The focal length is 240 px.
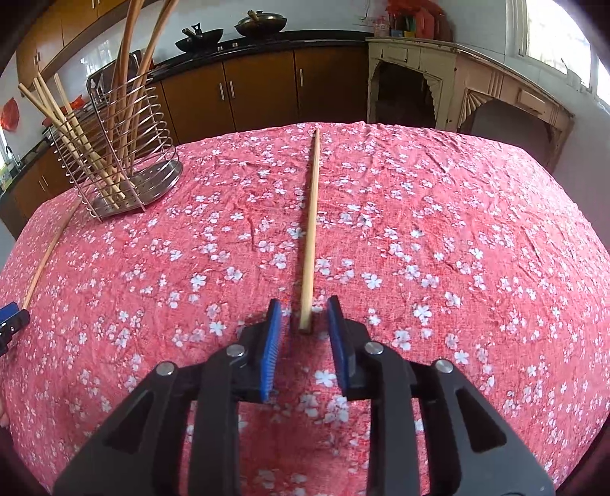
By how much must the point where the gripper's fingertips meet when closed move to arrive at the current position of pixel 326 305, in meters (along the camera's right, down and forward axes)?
(0.012, -0.004, 0.001)

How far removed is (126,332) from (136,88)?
0.645ft

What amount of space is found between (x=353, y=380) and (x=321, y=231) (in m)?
0.114

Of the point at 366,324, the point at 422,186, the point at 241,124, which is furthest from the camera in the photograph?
the point at 241,124

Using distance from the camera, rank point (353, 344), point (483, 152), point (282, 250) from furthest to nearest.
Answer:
1. point (483, 152)
2. point (282, 250)
3. point (353, 344)

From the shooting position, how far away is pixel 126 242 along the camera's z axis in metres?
0.174

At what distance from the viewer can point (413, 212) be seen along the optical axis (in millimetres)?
179

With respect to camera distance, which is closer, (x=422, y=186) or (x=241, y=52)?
(x=422, y=186)

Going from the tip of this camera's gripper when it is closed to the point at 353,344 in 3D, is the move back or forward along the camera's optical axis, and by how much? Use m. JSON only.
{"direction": "back", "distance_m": 0.045}

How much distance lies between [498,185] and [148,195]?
40.7 centimetres

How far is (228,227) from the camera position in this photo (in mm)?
176

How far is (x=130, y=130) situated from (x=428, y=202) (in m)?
0.282

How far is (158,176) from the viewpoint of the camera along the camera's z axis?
0.224m

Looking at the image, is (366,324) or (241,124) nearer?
(366,324)

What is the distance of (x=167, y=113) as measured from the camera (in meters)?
1.023

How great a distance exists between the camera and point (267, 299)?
134mm

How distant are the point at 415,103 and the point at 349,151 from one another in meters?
1.117

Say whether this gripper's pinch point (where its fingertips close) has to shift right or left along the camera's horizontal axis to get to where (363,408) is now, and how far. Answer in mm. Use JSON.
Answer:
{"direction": "right", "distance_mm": 28}

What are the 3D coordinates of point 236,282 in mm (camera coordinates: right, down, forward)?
(-43, 21, 143)

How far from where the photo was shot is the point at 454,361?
10.0cm

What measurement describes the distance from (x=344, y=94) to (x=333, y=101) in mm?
78

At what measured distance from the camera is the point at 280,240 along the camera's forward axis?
16.4cm

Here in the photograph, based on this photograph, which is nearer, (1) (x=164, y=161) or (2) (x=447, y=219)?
(2) (x=447, y=219)

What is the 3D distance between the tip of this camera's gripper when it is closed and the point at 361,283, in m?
0.038

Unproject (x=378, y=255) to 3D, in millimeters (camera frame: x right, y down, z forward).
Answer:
(50, 4, 151)

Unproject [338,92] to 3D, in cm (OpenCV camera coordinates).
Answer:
(19.3, -87.1, 108.6)

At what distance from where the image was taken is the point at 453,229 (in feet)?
0.535
